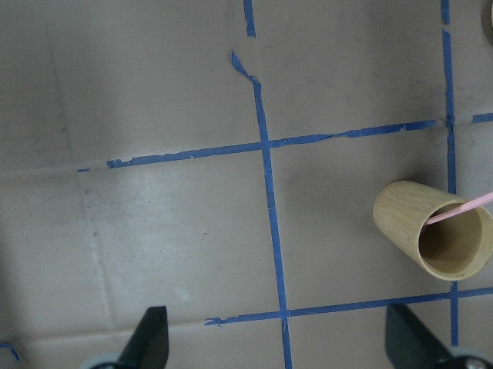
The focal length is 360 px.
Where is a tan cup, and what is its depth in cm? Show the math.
Pixel: (452, 247)
Opposite edges: (417, 262), (448, 193)
Size in pixels = √((448 − 417)² + (262 − 193)²) = 76 px
Actual size ≈ 7.6 cm
Distance = focal length × actual size / size in pixels = 360 × 7.6 / 76 = 36.0 cm
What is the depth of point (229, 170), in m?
0.469
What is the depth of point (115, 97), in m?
0.455
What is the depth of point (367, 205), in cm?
47.4
